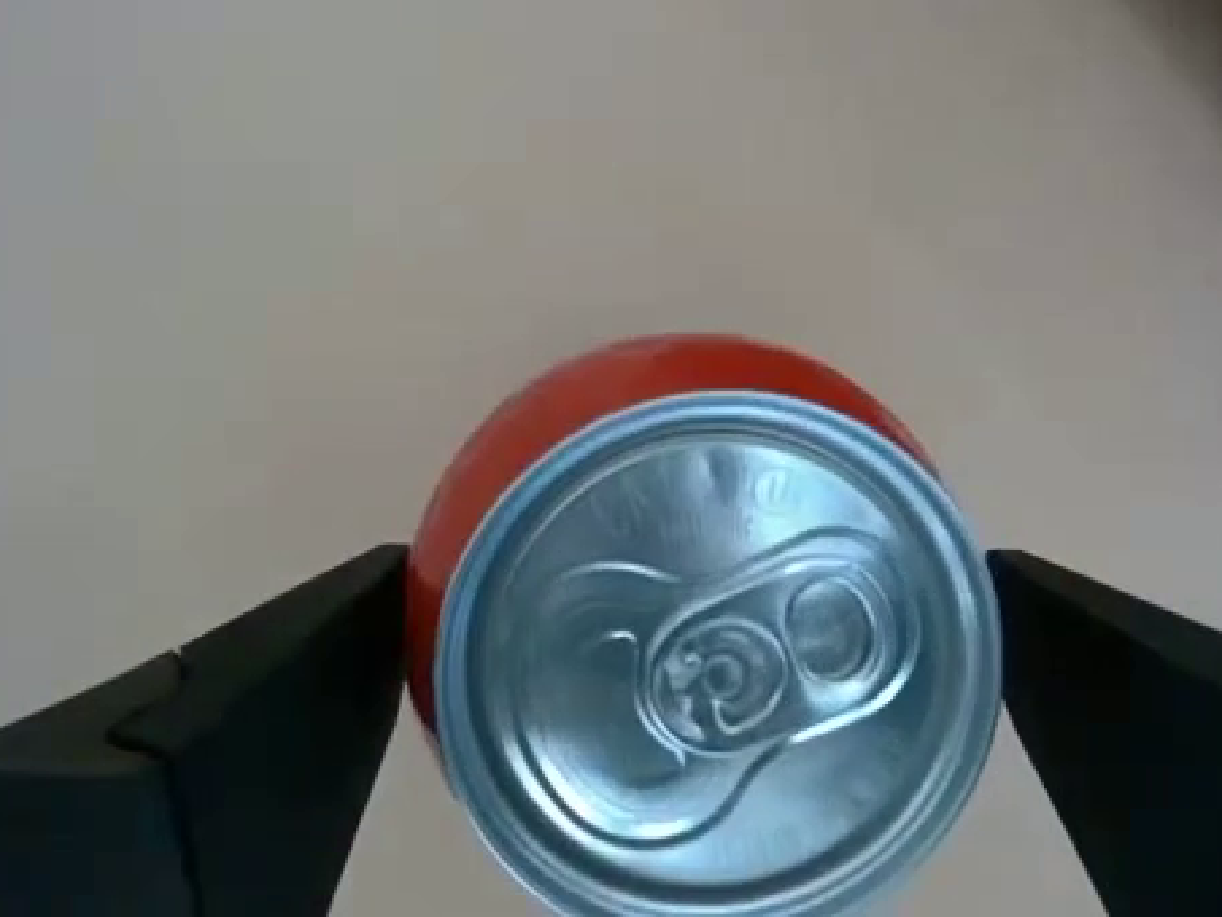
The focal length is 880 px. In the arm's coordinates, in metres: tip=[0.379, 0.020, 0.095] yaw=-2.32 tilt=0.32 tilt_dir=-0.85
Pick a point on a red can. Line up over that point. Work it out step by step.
Red can: pixel (691, 662)
Where the gripper would land: (707, 583)
Offset right in the picture ≈ -0.004 m
Offset up in the picture ≈ -0.004 m
Picture right, in the arm's axes = (cos(yaw), sin(yaw)) = (cos(-2.32), sin(-2.32)) = (-0.681, -0.732)
Picture up, in the arm's axes = (-sin(yaw), cos(yaw)) = (0.732, -0.681)
Move = offset right * picture right + offset up * picture up = -0.004 * (-0.681, -0.732) + (-0.004) * (0.732, -0.681) = (0.000, 0.006) m
New position = tip + move = (0.379, 0.020) + (0.000, 0.006) = (0.379, 0.026) m
Length of the move = sqrt(0.000^2 + 0.006^2) = 0.006 m
Lined up before moving (within 0.02 m)? 0.006 < 0.02, so yes
